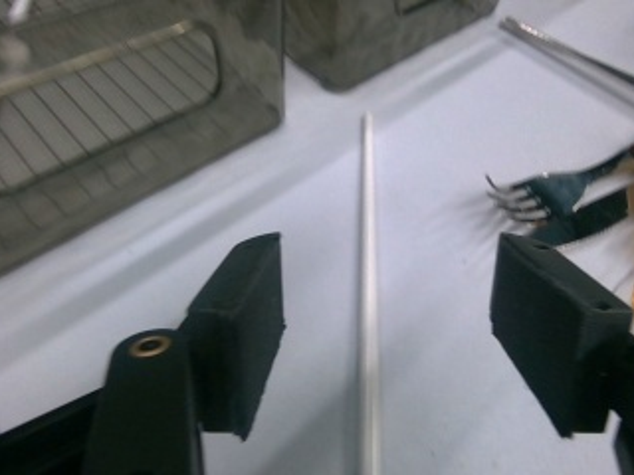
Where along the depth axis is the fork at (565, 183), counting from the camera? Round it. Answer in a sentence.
The camera is 7 inches from the fork at (565, 183).

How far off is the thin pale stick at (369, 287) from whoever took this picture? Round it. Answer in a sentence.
The camera is 6 inches from the thin pale stick at (369, 287).

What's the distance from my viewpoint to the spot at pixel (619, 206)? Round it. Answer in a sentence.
The camera is 7 inches from the spot at pixel (619, 206).

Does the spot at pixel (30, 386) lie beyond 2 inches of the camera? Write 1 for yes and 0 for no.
1

